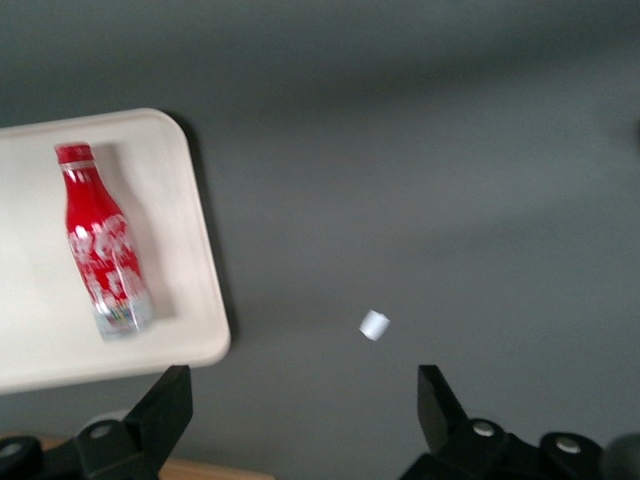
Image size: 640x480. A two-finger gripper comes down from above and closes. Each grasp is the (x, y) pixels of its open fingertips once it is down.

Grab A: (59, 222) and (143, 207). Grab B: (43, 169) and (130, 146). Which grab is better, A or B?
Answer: A

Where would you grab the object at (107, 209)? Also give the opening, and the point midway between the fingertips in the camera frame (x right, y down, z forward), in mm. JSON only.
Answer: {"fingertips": [[68, 255], [153, 238]], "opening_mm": 87, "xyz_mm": [-210, 6, 376]}

